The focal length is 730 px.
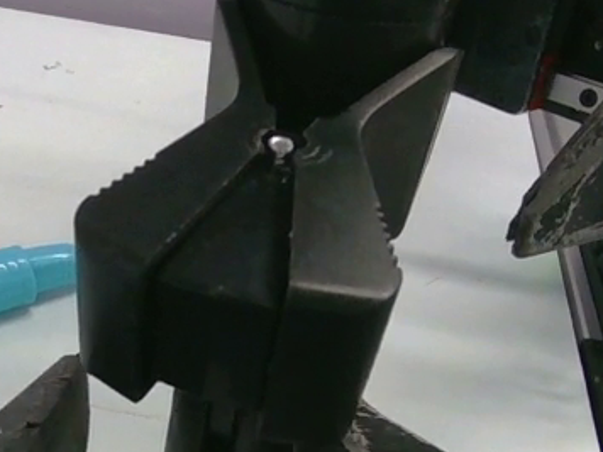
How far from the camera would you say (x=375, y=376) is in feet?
1.24

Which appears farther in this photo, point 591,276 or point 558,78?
point 591,276

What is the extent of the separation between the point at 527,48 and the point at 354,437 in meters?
0.19

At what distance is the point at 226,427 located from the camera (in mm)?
121

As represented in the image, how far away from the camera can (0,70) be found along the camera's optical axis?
1.910 ft

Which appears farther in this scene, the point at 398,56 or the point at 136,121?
the point at 136,121

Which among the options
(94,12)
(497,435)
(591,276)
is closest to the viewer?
(497,435)

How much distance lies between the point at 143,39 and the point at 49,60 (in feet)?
0.31

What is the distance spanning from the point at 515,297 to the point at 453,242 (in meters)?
0.06

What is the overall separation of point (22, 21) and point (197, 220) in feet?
2.15

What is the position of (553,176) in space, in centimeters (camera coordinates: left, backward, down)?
(-5.4, -17.1, -1.0)

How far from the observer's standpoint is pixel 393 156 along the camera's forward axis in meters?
0.12

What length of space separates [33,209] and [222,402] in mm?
386

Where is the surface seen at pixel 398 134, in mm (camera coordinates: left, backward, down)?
(-15, -123, -15)

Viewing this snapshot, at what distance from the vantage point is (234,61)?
0.12 meters

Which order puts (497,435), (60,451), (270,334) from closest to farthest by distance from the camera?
(270,334) < (60,451) < (497,435)

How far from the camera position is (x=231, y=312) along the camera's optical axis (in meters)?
0.08

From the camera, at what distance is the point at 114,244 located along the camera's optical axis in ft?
0.27

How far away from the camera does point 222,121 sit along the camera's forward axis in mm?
106

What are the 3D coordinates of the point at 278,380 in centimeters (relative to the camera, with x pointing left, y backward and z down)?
(0.3, -8.7, 1.9)

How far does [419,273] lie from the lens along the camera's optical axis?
45.2cm

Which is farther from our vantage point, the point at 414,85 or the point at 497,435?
the point at 497,435

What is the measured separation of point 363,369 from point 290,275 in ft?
0.05
